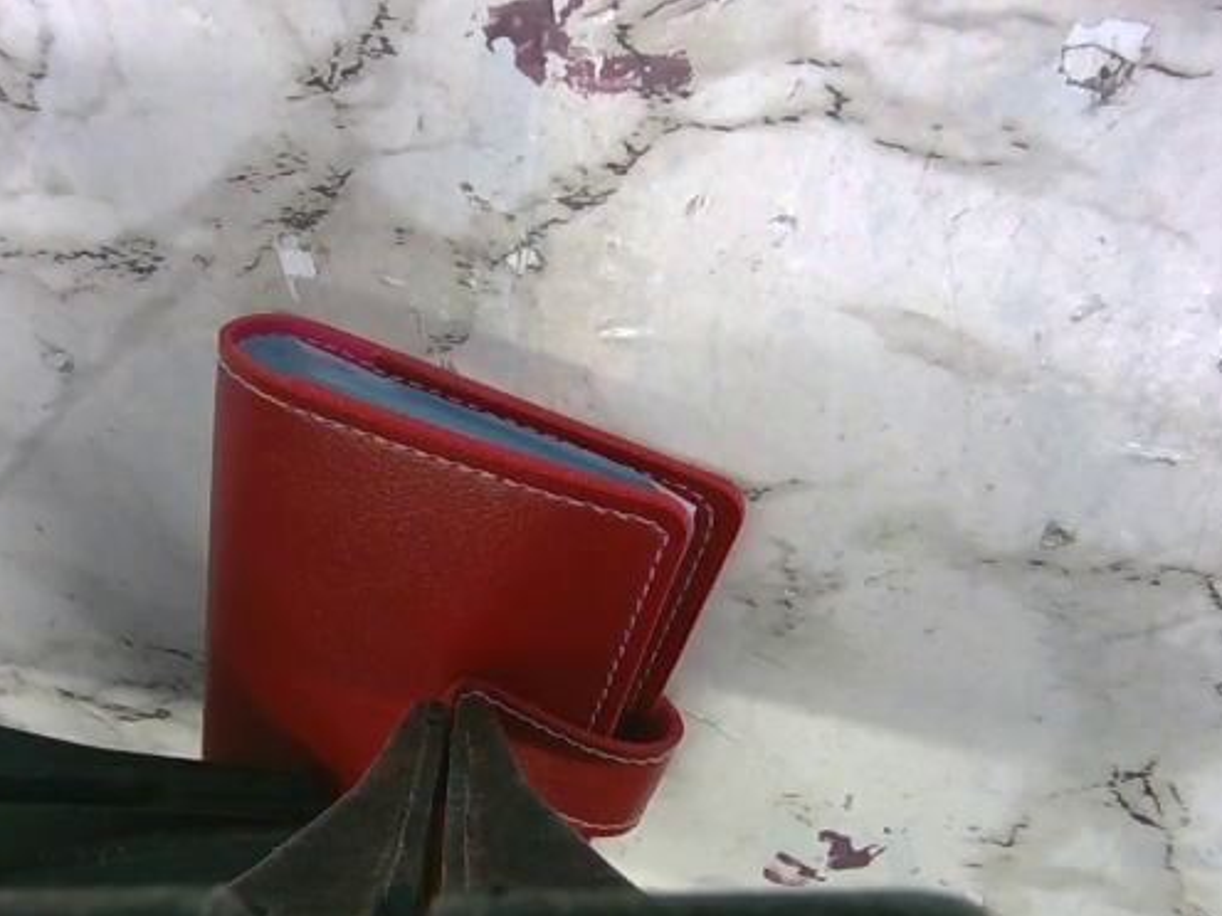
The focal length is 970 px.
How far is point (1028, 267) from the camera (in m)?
0.110
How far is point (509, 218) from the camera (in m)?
0.127
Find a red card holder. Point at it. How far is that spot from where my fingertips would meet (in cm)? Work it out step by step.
Where the fingertips would meet: at (458, 724), depth: about 14.9 cm
Red card holder: at (465, 541), depth: about 13.6 cm
Ahead = object depth - fingertip depth = 13.6 - 14.9 = -1.3 cm
Right of the fingertips: about 0.1 cm
Down from the fingertips: about -2.7 cm
Total distance = sqrt(ahead^2 + right^2 + down^2) = sqrt((-1.3)^2 + 0.1^2 + (-2.7)^2) = 3.0 cm
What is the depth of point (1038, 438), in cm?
12.0
